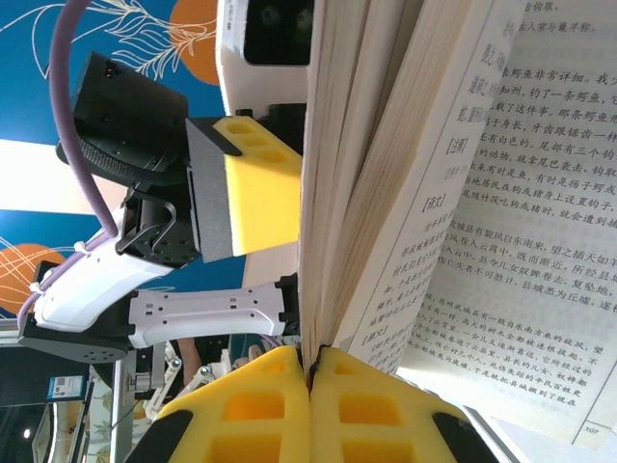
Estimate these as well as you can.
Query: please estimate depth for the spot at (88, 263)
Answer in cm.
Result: 34.2 cm or so.
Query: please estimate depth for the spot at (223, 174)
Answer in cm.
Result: 12.7 cm or so.
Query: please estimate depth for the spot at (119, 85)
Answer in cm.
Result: 20.9 cm or so.
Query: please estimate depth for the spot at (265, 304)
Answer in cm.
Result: 50.3 cm or so.
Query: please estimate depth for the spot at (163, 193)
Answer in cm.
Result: 27.1 cm or so.
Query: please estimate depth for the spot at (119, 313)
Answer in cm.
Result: 45.8 cm or so.
